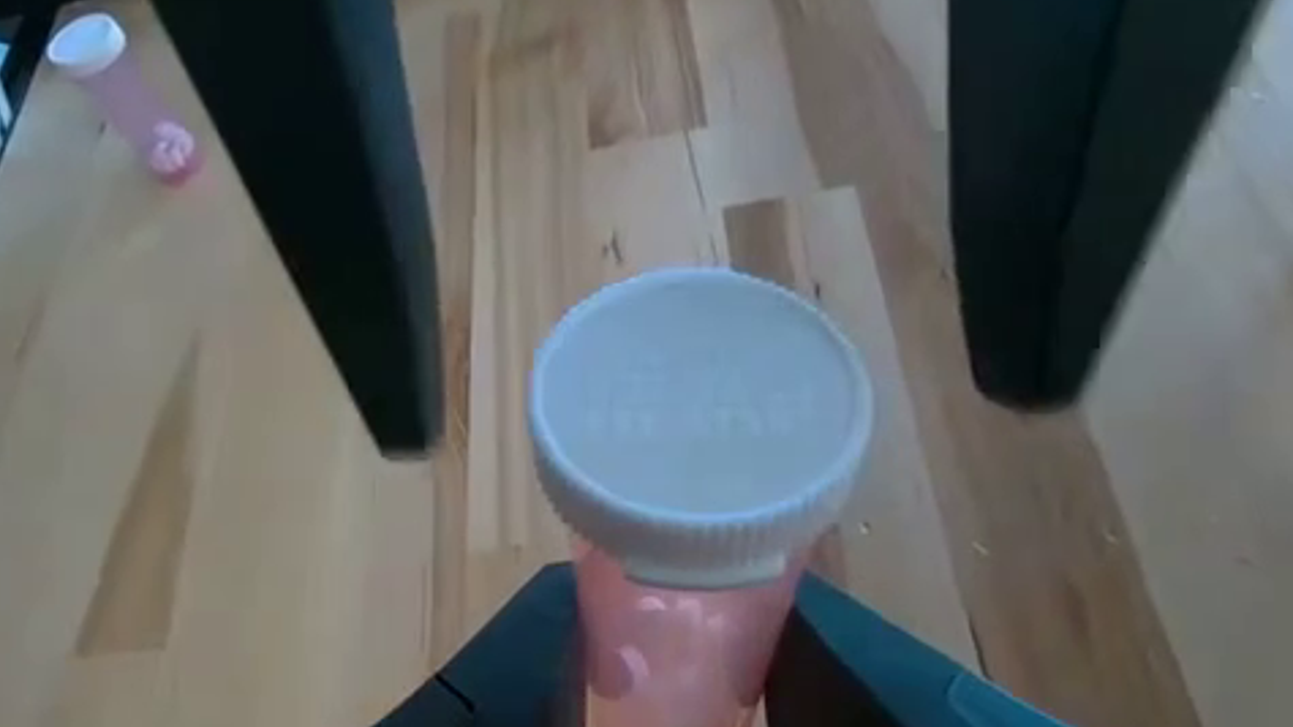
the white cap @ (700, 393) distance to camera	6.9 cm
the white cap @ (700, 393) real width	2.6 cm
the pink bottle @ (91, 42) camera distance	31.3 cm
